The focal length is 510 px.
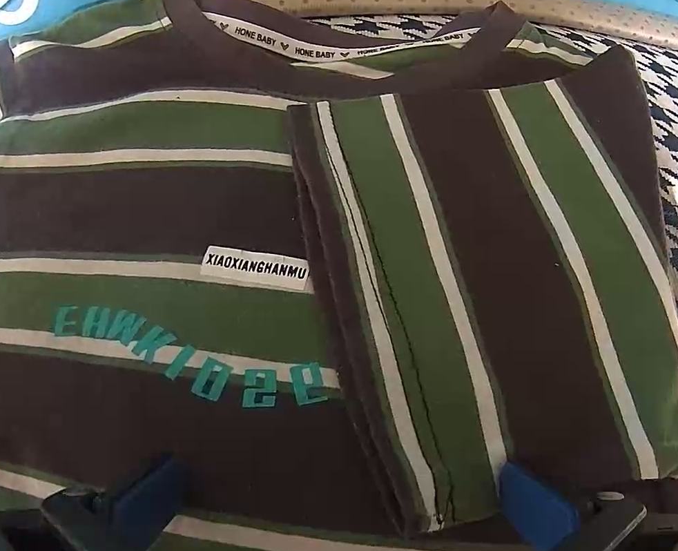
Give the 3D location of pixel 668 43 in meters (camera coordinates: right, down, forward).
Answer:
(0.216, -0.163, 0.266)

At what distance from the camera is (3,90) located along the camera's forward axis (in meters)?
0.231

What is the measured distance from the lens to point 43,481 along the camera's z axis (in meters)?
0.145

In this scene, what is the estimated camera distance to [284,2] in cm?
26.0

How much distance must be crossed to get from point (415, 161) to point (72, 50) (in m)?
0.188

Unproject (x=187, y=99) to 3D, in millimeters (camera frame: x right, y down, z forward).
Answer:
(-67, -81, 216)

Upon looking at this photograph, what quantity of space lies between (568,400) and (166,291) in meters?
0.143

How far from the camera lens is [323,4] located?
261 millimetres

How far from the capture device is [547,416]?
152 mm

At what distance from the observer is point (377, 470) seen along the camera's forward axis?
0.483ft

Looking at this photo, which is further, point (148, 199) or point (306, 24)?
point (306, 24)

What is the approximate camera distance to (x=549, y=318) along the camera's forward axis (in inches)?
6.52

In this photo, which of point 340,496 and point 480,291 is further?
point 480,291

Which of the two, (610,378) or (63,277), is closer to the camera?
(610,378)

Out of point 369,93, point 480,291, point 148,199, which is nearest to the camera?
point 480,291

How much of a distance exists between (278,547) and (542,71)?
9.05 inches

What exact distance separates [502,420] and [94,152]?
19.6 cm

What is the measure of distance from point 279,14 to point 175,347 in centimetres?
16.7

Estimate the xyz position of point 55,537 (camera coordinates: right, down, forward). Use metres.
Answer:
(-0.048, 0.042, 0.068)

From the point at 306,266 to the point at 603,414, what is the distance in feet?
0.372

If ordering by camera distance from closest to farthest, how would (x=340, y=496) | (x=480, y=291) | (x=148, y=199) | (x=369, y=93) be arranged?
(x=340, y=496) < (x=480, y=291) < (x=148, y=199) < (x=369, y=93)

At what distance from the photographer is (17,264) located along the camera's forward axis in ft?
0.603

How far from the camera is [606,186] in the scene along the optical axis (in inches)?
7.05
